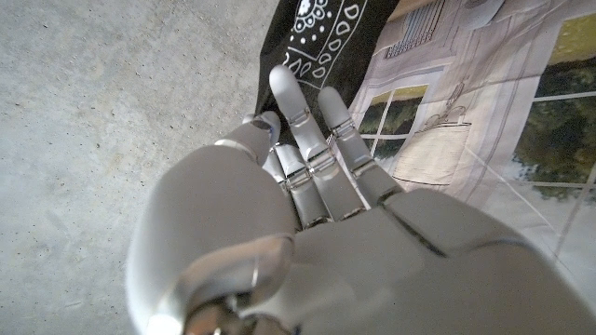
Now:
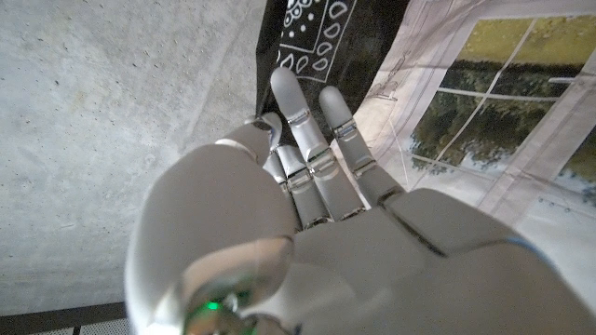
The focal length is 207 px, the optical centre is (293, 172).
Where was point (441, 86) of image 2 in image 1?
[539, 95]
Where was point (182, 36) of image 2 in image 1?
[218, 100]
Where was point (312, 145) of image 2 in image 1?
moved
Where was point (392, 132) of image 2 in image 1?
[477, 161]
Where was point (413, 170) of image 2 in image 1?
[549, 203]
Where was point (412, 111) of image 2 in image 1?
[500, 131]
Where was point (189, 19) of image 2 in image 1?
[226, 85]
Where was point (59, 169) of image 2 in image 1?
[80, 235]
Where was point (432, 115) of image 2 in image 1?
[539, 131]
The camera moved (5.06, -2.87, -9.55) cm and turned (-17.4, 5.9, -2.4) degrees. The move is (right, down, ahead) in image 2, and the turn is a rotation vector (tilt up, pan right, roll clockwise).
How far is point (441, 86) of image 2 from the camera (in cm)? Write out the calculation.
Same point in image 1: (539, 95)
Lens distortion: small, but non-square pixels can throw off triangulation
Depth ≈ 38.4 cm
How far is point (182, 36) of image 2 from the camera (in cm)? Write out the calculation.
Same point in image 1: (218, 100)
Lens distortion: small, but non-square pixels can throw off triangulation
Depth ≈ 66.6 cm
